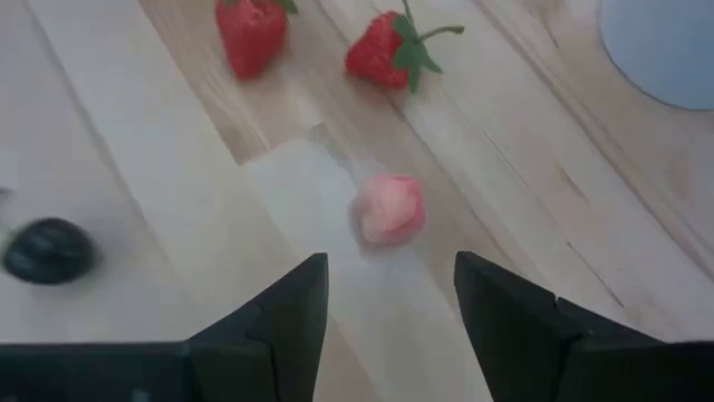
is the gripper more than 2 cm off target relative to the pink wrinkled ball?
A. Yes
B. No
-> B. No
in the frame, does the pink wrinkled ball near (391, 200) sit left or right of the small dark ball near (48, 257)?
A. left
B. right
-> B. right
Does 1.5 cm of forward motion overshoot the pink wrinkled ball near (391, 200), in terms of where the gripper's fingertips end up?
A. No
B. Yes
-> A. No
